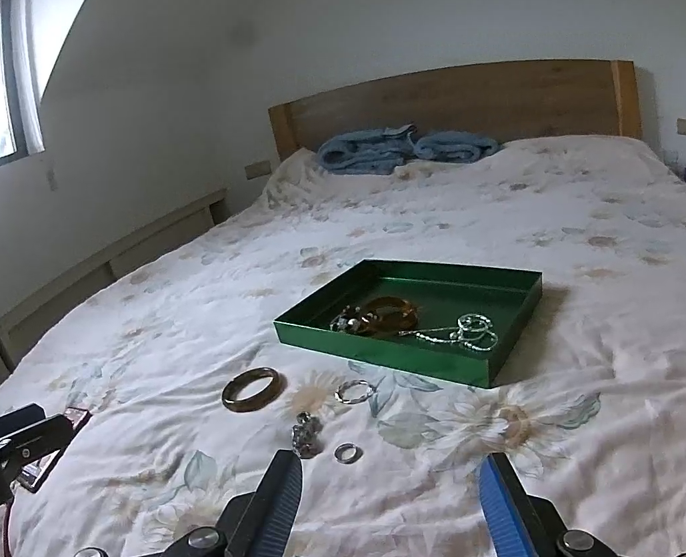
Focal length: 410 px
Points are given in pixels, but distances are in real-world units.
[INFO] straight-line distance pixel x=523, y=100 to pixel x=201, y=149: 1.74m
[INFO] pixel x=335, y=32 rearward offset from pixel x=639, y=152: 0.65m
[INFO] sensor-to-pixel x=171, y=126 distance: 2.03m
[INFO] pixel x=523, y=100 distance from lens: 1.68m
